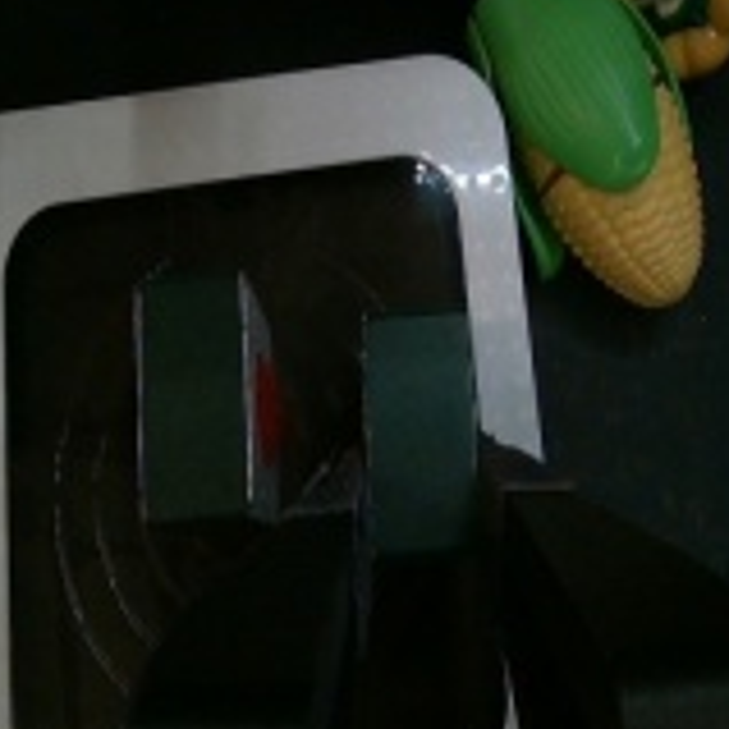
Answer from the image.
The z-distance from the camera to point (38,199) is 18.5 centimeters.
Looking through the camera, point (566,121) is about 16.6 centimeters away.
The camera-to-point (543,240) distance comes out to 18.1 centimeters.
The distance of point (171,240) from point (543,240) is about 9.4 centimeters.
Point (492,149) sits 18.2 centimeters from the camera.
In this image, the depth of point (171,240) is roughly 18.5 centimeters.
